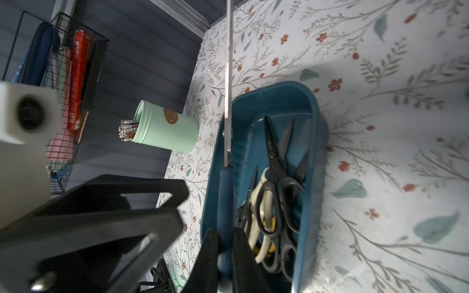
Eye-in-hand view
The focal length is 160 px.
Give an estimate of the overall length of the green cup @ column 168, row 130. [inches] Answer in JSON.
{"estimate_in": 6.0}
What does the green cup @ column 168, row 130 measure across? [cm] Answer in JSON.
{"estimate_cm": 9.8}
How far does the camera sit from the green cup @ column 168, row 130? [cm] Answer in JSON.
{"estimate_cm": 43.1}
